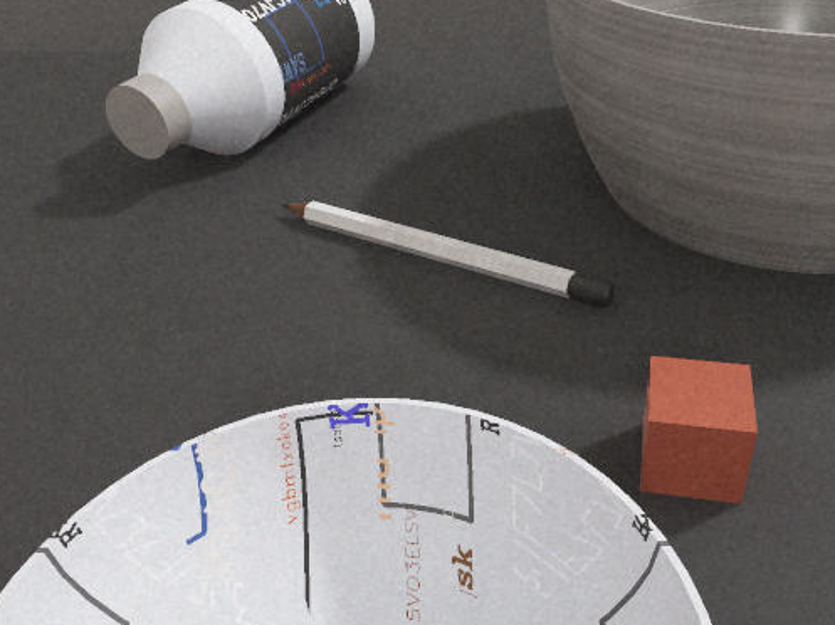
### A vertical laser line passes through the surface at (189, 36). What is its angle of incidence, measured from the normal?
39°

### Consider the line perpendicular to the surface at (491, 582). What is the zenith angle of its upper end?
52°

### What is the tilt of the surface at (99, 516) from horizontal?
82°

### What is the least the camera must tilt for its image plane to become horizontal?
54°

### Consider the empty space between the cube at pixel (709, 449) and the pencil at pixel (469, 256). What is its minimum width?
0.049 metres

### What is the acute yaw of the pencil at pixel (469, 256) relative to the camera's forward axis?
54°

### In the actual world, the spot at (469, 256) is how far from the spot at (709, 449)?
0.114 metres

